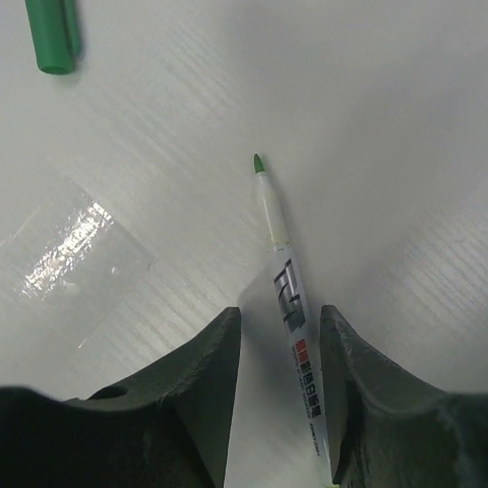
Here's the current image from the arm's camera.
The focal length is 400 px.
<question>Hit the green cap at x=54, y=22 from its left side, as seen in the image: would it move toward the picture's middle?
A. no
B. yes</question>
<answer>B</answer>
<question>As the wrist camera sees it, which direction, right or left, brings the gripper toward contact with the green cap at x=54, y=22?
A. left
B. right</question>
<answer>A</answer>
